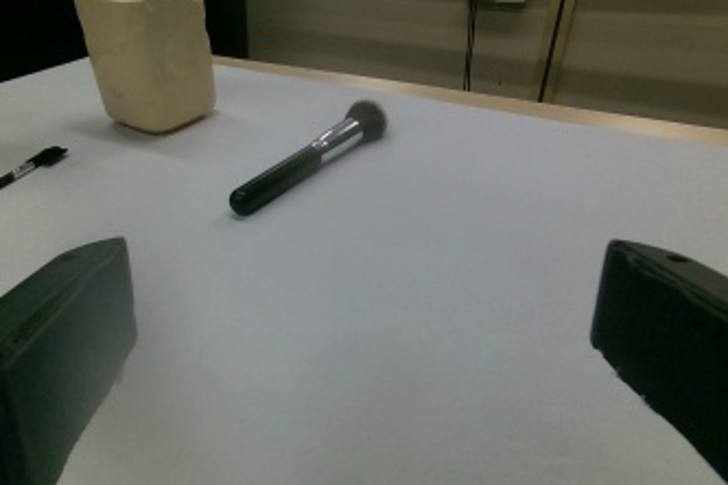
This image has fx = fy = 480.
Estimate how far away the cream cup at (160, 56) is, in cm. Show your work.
Actual size ≈ 9.9 cm
Edge pixels: (92, 66), (211, 49)
Size in the image = sqrt((211 - 92)^2 + (66 - 49)^2) = 120 px
Distance = focal length * actual size / size in the image = 480 * 9.9 / 120 = 39.6 cm
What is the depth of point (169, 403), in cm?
18.8
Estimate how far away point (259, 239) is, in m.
0.277
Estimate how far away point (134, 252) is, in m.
0.271
